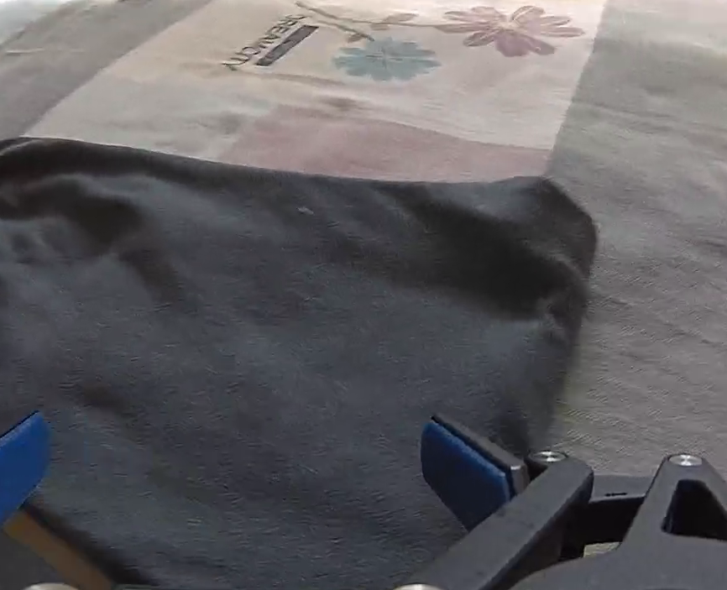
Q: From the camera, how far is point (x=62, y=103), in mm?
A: roughly 421 millimetres
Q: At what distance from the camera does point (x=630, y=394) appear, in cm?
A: roughly 21.5 centimetres
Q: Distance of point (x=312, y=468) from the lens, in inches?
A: roughly 7.3 inches
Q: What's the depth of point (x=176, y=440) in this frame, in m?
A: roughly 0.192 metres
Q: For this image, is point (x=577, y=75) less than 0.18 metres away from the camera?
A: no
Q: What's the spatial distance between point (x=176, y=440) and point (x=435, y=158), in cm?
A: roughly 20.4 centimetres
